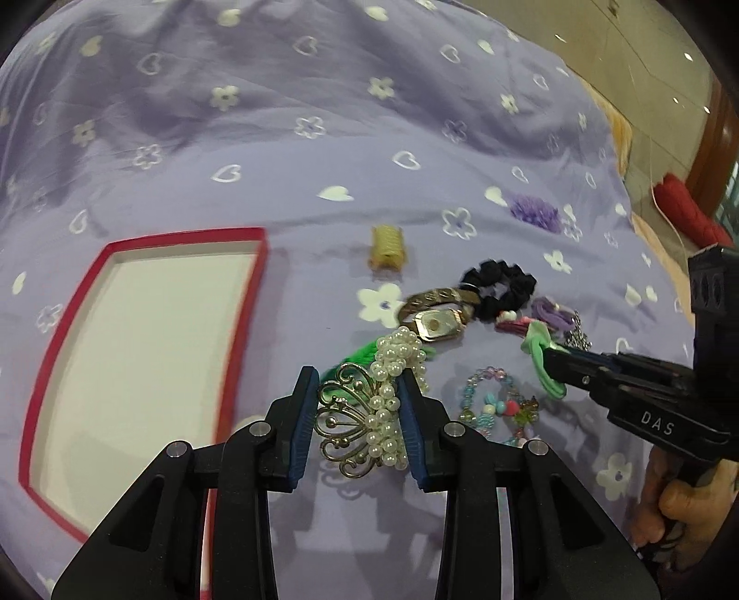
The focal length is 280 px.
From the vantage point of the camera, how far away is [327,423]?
0.361 ft

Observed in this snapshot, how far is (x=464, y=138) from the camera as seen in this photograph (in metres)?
0.41

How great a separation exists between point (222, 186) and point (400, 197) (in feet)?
0.69

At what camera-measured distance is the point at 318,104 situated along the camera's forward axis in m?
0.35

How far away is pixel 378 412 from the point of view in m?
0.11

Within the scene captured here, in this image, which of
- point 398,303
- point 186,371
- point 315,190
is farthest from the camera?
point 315,190

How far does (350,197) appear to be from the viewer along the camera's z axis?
0.986ft

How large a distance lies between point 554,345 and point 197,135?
47.3cm

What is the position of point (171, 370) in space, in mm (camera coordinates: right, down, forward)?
(-140, 51, 179)

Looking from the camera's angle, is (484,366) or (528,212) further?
(528,212)

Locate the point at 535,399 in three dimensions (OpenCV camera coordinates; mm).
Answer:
(140, 75, 183)

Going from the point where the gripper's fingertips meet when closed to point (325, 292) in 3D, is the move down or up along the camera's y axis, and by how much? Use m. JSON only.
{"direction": "up", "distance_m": 0.044}

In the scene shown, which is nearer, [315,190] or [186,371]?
[186,371]

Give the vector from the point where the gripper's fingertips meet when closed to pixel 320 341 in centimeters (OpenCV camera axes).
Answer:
(-2.6, -0.8, 7.4)

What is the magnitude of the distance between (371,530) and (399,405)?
9.0cm

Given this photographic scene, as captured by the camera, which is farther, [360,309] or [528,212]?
[528,212]

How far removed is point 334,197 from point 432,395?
8.96 inches

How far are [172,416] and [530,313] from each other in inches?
12.09

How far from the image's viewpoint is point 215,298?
22.3 cm

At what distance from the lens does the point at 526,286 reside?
0.739 feet

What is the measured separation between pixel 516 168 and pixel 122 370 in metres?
0.64

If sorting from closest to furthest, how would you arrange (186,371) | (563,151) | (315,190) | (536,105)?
(186,371) → (315,190) → (536,105) → (563,151)

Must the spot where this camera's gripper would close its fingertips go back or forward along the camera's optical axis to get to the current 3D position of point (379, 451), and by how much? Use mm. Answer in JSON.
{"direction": "back", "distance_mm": 27}

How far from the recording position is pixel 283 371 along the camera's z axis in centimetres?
18.7

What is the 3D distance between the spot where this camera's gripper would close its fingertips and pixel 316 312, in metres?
0.10

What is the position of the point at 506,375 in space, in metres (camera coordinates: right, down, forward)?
(0.116, 0.056, 0.194)

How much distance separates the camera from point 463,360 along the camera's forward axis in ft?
0.66
